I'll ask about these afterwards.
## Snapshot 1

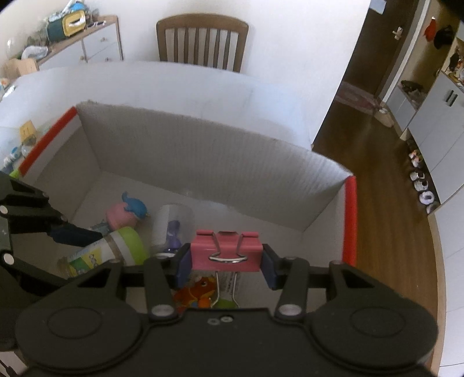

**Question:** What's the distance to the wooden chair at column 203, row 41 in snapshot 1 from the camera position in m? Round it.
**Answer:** 0.91 m

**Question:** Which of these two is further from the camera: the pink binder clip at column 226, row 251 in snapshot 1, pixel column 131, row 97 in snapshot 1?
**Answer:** pixel column 131, row 97 in snapshot 1

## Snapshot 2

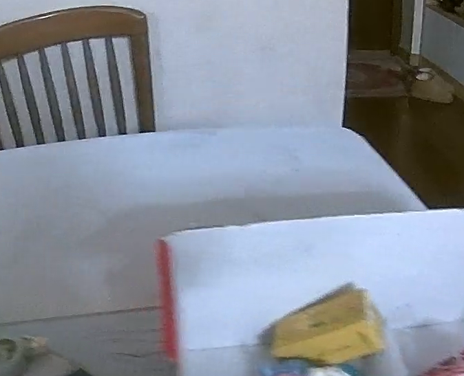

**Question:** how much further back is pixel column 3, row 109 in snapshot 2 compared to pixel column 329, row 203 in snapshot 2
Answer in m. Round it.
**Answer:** 0.66 m

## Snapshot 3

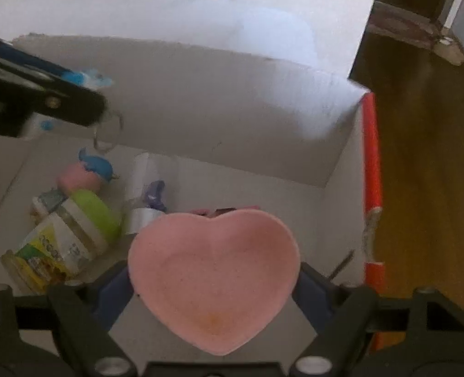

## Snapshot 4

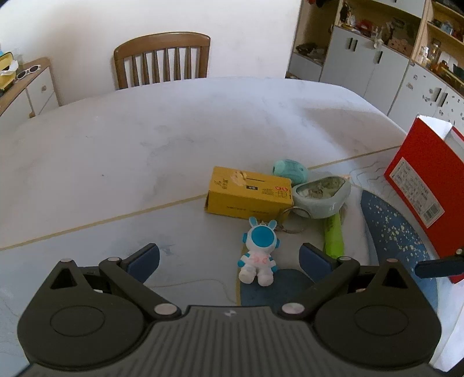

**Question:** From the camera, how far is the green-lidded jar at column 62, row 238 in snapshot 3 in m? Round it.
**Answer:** 0.20 m

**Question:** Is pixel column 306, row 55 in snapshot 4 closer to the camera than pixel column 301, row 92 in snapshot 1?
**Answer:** no

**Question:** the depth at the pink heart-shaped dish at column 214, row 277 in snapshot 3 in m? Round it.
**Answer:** 0.14 m

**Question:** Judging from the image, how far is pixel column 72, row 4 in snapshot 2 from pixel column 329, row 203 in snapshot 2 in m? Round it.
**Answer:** 0.90 m

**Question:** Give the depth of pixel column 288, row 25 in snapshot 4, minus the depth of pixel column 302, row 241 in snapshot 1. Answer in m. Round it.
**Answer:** 0.71 m

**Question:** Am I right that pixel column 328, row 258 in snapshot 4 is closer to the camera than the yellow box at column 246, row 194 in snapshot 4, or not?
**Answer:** yes

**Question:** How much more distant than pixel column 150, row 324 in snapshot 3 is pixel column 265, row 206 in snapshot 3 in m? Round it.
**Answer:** 0.06 m

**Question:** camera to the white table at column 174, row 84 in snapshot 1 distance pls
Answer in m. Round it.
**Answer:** 0.40 m

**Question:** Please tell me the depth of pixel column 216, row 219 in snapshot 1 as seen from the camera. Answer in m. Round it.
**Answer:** 0.24 m

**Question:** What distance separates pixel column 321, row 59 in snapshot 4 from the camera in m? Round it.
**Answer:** 2.19 m

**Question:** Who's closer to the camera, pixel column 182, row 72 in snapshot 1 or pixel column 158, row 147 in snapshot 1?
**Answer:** pixel column 158, row 147 in snapshot 1

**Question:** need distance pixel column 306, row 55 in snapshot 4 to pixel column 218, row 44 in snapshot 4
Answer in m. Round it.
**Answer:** 2.09 m

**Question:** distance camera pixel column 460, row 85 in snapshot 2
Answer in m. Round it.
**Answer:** 2.68 m

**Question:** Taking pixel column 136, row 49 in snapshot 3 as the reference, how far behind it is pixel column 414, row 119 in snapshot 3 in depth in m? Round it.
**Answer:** 1.36 m

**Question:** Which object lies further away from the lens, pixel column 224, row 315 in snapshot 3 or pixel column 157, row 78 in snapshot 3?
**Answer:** pixel column 157, row 78 in snapshot 3

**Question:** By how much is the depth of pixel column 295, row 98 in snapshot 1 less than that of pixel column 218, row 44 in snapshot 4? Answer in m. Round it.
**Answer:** 0.51 m

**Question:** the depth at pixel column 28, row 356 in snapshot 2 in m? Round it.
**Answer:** 0.36 m

